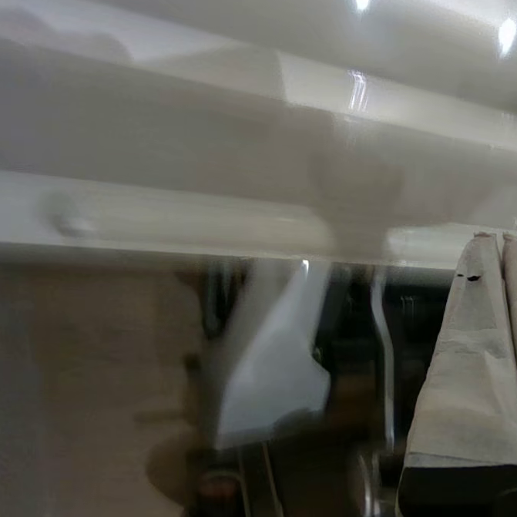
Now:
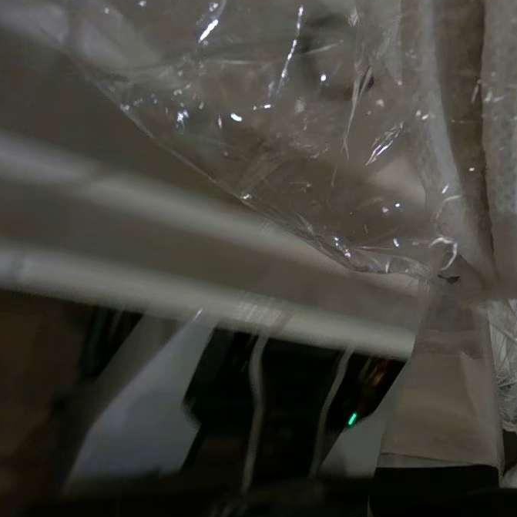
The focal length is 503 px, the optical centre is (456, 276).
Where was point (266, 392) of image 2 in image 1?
[392, 332]
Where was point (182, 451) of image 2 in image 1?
[319, 398]
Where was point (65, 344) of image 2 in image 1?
[183, 303]
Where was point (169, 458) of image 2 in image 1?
[308, 405]
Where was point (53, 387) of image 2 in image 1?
[182, 346]
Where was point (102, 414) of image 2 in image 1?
[234, 373]
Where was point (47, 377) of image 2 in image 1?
[174, 337]
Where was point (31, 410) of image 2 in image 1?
[168, 370]
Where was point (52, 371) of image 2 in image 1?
[178, 332]
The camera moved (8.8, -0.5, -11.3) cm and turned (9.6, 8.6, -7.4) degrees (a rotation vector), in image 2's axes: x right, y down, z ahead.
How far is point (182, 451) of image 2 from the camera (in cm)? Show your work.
Same point in image 1: (319, 398)
Lens distortion: small
With the camera's turn undone = (319, 398) rotated by (-9.6, -8.6, 7.4) degrees = (201, 476)
Shift in y = 476 − 451 = 25 px
Pixels from centre = 476 − 276 = 200 px
Depth = (focal length × move down − pixels from centre × move ahead) / shift = (503 × (-0.5) − 200 × (-11.3)) / 25 = (-251.5 − (-2260)) / 25 = 2008.5 / 25 = 80.3 cm
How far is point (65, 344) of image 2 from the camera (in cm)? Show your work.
Same point in image 1: (183, 303)
Lens distortion: small
With the camera's turn undone = (183, 303) rotated by (-9.6, -8.6, 7.4) degrees = (62, 351)
Shift in y = 351 − 344 = 7 px, too small to triangulate
Depth ≈ 90.8 cm
